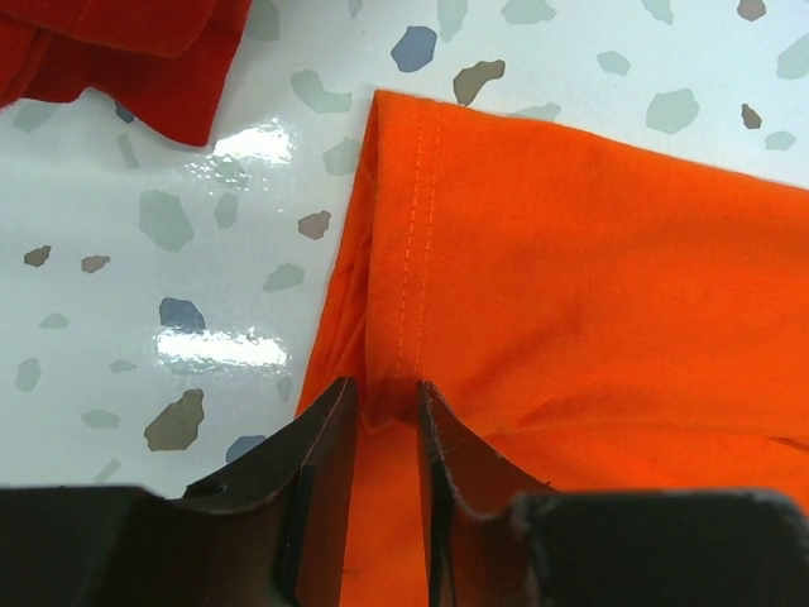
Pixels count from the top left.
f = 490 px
### To slip past the smooth cloth at pixel <170, 72> without contact, should the gripper travel along the left or right part of the frame?
right

### If you swept your gaze across the photo from one side edge to the other, which edge, right or left, should you start from to reach the orange cloth at pixel <599, 296> as late as possible?
left

